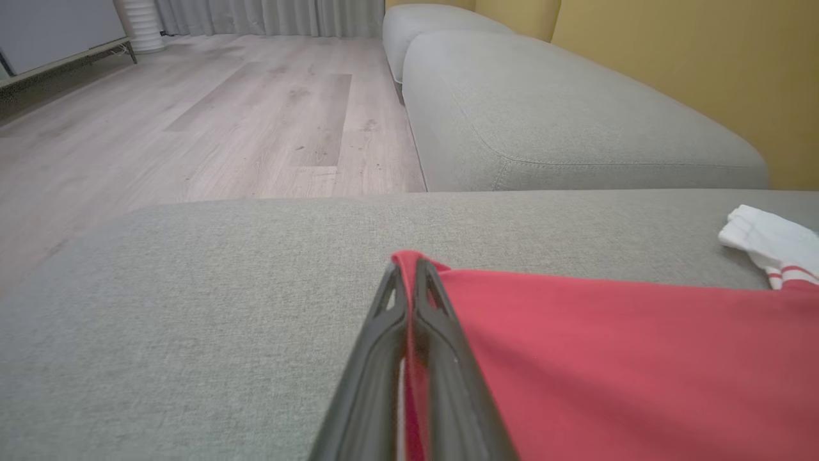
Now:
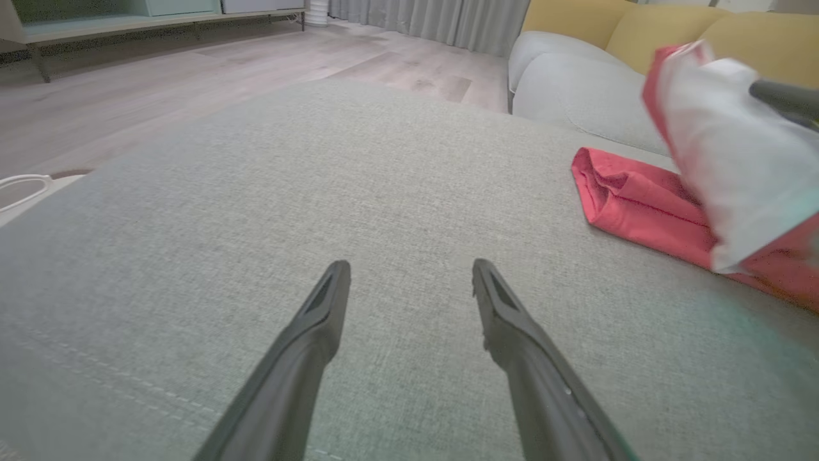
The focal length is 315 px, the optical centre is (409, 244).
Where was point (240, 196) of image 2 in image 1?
out of view
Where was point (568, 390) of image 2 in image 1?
on the gripper
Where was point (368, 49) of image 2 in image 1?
[223, 66]
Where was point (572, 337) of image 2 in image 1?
out of view
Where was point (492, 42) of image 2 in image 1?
[360, 23]
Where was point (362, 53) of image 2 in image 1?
[216, 73]
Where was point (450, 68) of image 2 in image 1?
[324, 65]
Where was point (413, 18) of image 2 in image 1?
[265, 16]
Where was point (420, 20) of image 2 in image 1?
[274, 17]
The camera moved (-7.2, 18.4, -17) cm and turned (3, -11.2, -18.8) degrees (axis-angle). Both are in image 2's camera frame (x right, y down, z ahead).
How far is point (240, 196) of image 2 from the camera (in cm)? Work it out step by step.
Match in image 1: out of view, so can't triangulate
Estimated depth ≈ 20.7 cm
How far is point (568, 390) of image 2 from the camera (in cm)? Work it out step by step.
Match in image 1: it moves with the camera, so can't triangulate
Estimated depth ≈ 6.4 cm
